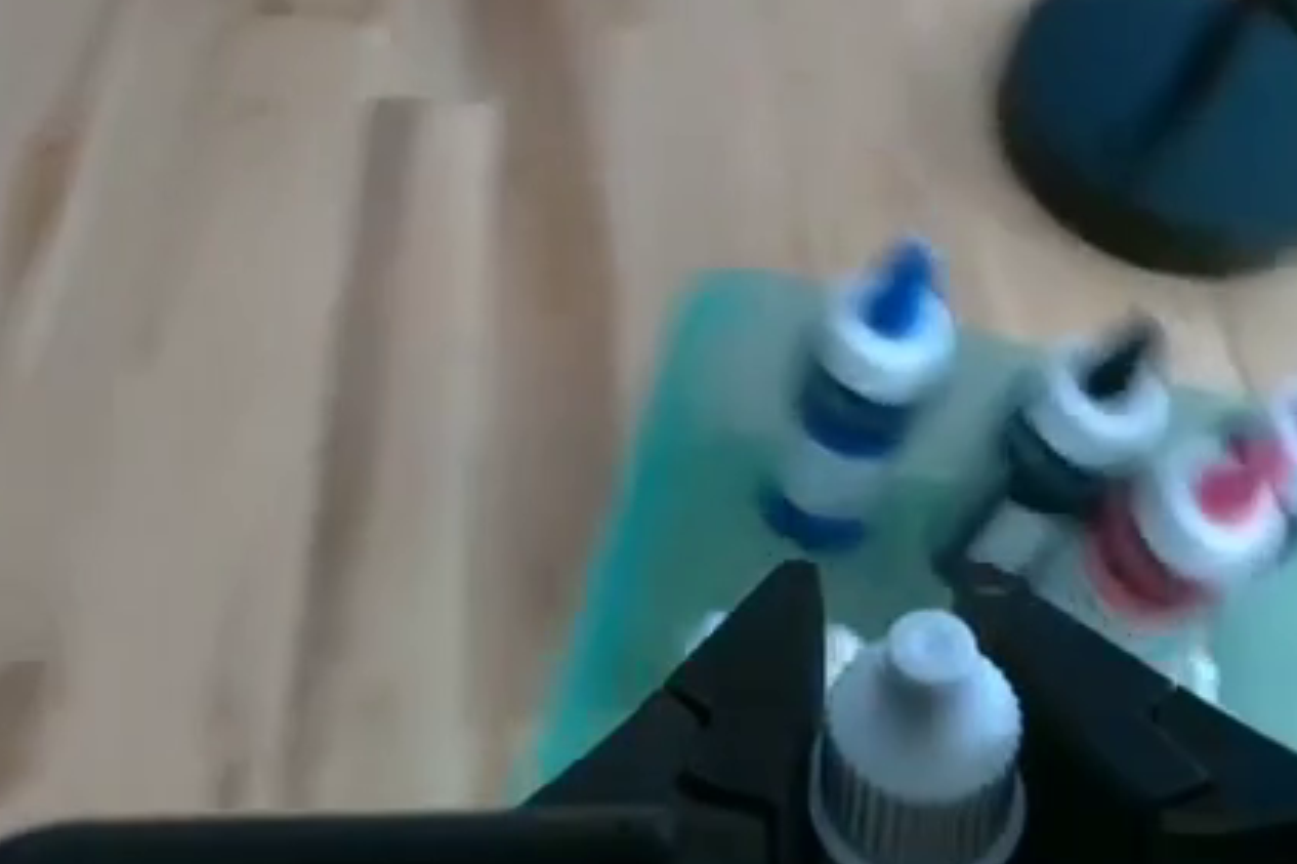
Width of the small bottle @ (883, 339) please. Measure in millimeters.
28 mm
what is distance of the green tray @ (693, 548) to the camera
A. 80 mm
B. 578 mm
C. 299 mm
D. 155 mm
C
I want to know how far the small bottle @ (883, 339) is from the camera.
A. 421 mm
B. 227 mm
B
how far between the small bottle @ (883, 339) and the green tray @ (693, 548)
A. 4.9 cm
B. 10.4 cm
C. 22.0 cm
B
